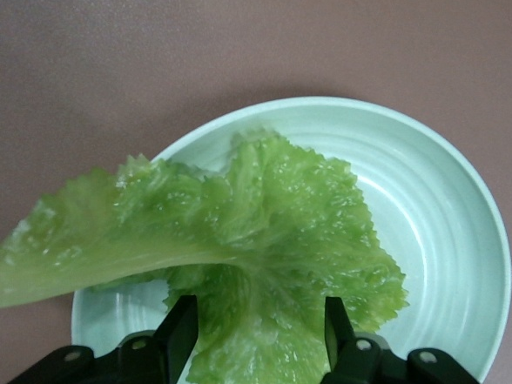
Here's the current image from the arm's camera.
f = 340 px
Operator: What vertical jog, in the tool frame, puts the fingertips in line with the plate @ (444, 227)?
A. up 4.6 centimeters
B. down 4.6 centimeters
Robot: A
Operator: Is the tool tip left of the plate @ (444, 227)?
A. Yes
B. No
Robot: A
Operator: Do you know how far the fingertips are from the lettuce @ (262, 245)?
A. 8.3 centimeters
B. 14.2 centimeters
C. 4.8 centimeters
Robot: C
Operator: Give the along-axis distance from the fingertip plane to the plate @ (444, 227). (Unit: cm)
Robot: 0.9 centimeters
